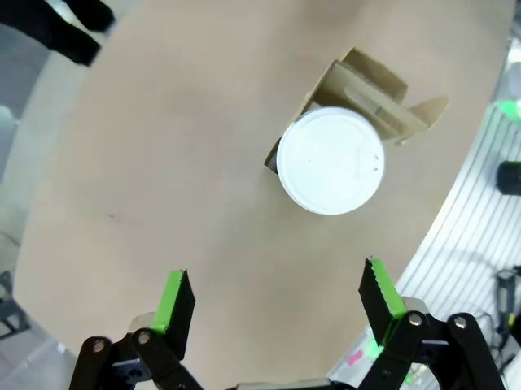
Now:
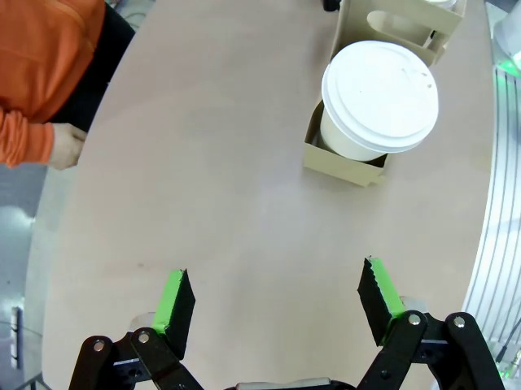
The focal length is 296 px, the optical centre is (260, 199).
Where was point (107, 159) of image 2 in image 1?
[96, 112]
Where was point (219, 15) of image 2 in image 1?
out of view
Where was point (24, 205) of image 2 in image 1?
[11, 106]
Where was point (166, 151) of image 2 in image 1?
[151, 119]
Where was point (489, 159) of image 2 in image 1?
[442, 202]
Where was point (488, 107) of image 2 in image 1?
[462, 154]
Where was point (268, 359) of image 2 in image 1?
[204, 314]
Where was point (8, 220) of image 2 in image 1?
out of view
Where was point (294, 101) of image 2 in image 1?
[277, 101]
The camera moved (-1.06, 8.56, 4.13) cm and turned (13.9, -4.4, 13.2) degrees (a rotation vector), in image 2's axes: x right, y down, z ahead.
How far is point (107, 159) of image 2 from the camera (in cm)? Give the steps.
Match in image 1: (96, 112)
Lens distortion: too large to triangulate
Depth by eye ≈ 40.8 cm
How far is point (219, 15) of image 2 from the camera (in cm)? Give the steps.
Match in image 1: out of view, so can't triangulate
Depth by eye ≈ 41.8 cm
